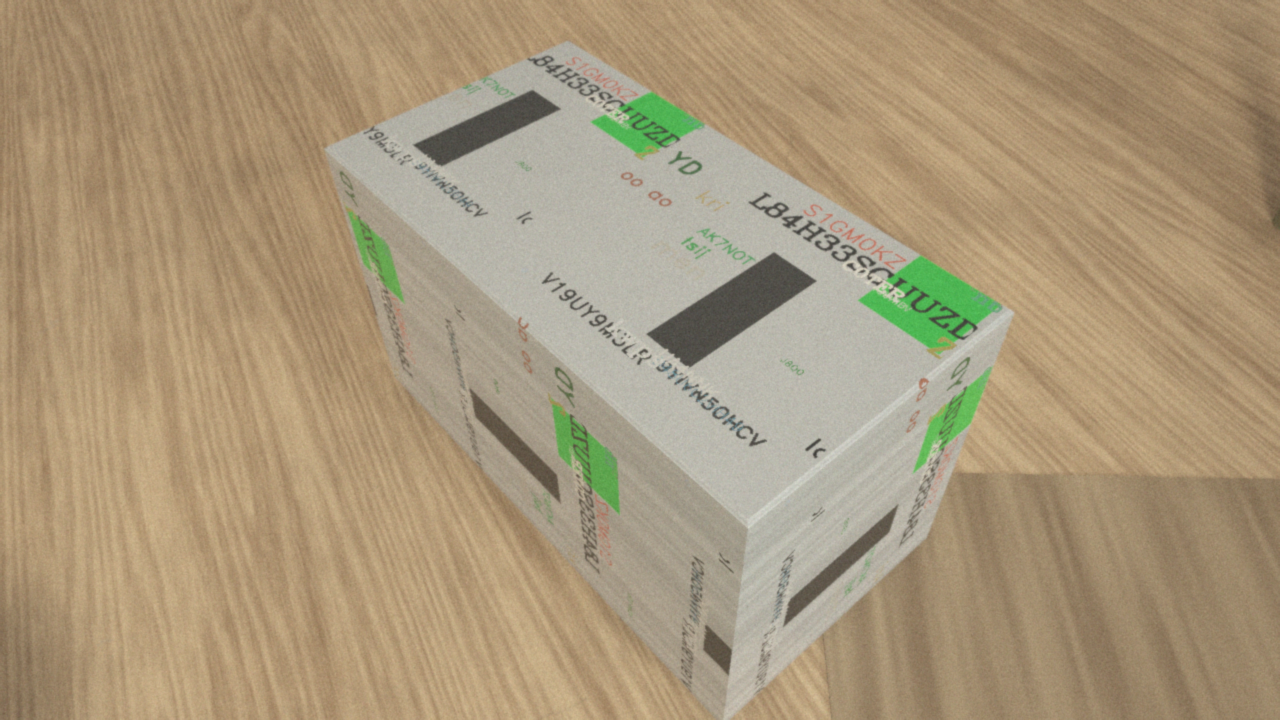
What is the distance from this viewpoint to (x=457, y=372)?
209mm

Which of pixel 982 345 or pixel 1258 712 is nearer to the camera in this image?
pixel 982 345

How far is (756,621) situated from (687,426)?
4.1 cm

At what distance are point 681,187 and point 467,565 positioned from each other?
0.099 meters

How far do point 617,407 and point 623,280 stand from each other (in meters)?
0.029

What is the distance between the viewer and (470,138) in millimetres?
202

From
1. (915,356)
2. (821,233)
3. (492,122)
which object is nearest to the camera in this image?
(915,356)

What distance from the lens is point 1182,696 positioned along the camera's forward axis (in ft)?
0.638

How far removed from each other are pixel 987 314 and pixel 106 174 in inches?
11.57

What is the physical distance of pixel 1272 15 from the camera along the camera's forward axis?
15.09 inches

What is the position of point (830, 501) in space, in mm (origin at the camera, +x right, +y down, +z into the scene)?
(31, 23, 156)

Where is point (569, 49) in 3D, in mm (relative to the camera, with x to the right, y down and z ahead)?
(-17, -74, 226)

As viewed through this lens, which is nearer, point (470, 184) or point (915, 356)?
point (915, 356)

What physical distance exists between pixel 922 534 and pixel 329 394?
156 mm

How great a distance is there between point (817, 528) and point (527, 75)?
12.5 cm

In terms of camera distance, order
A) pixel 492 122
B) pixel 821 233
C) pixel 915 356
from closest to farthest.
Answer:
pixel 915 356 < pixel 821 233 < pixel 492 122

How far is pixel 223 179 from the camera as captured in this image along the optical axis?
319 mm

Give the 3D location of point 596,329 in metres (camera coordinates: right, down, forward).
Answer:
(-0.007, -0.005, 0.163)

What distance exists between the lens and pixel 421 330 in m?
0.214

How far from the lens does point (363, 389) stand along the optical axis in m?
0.255

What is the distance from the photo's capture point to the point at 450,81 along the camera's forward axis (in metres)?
0.359

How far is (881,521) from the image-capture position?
0.185m
